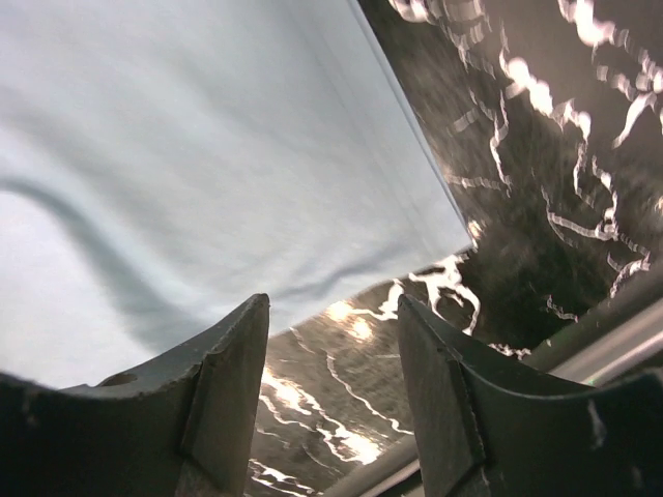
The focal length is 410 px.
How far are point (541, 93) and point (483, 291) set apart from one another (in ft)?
0.354

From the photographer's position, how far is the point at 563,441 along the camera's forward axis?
1.90 inches

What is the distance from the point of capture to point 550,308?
238mm

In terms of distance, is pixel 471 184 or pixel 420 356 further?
pixel 471 184

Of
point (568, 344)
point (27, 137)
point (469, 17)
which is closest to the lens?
point (469, 17)

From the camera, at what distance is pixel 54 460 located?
43mm

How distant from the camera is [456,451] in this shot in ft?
0.261

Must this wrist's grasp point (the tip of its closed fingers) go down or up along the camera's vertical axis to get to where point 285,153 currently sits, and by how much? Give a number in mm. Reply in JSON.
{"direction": "up", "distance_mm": 69}

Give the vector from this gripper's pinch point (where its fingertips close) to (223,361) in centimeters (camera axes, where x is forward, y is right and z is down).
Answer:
(-5.7, -2.4, 0.5)

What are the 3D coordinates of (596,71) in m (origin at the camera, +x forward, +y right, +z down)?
(0.186, 0.121, -0.084)

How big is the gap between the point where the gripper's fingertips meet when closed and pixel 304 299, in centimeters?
8.8

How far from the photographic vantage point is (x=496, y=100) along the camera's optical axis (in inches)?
7.57

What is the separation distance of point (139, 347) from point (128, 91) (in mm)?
149

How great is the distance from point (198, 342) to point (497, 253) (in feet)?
0.582

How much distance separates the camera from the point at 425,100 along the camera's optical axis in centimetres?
19.3

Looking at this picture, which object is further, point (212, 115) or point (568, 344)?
point (568, 344)

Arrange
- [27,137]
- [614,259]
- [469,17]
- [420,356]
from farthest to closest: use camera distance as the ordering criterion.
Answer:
[614,259], [27,137], [469,17], [420,356]

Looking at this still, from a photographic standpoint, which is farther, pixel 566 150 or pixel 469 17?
pixel 566 150

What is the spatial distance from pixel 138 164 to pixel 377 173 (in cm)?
12.2

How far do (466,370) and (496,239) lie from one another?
0.158 metres

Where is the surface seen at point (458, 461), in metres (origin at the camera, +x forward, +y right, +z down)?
(0.078, 0.024, 0.040)

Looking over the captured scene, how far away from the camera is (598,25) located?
0.587ft

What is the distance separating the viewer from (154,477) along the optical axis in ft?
0.207

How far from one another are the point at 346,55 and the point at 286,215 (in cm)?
8.3

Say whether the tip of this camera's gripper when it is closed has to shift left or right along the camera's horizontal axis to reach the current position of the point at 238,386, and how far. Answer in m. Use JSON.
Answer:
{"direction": "left", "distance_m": 0.023}

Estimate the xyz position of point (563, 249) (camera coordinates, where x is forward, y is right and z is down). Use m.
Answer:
(0.223, 0.126, -0.002)

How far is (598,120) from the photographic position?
0.195m
